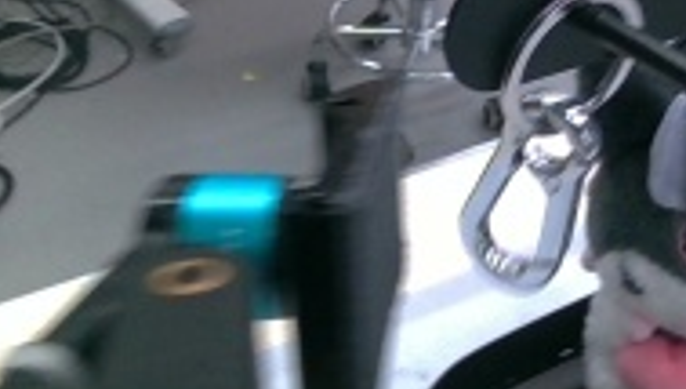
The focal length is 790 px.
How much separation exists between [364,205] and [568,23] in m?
0.062

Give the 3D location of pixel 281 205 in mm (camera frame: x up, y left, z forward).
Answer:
(-1, 6, 82)

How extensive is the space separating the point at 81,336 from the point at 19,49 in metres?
1.548

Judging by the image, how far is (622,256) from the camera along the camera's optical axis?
197 millimetres

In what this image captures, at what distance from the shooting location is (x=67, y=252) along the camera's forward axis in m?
1.177

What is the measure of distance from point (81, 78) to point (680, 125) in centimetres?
140.5

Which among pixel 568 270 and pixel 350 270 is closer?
pixel 350 270

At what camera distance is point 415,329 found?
0.997 ft

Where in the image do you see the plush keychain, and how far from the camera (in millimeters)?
(666, 289), 192 millimeters

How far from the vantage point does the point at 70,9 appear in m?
1.592

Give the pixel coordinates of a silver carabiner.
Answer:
(528, 172)

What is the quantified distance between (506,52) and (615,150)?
75mm

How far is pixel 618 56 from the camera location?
128 mm

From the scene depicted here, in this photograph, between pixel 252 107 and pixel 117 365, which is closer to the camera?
pixel 117 365

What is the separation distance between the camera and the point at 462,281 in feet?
1.053

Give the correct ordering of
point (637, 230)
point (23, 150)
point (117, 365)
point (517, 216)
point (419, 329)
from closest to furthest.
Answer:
point (117, 365)
point (637, 230)
point (419, 329)
point (517, 216)
point (23, 150)

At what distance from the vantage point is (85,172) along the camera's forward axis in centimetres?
128.8

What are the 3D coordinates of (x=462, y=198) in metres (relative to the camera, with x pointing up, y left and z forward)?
(-0.002, -0.057, 0.369)

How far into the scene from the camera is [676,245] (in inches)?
7.27
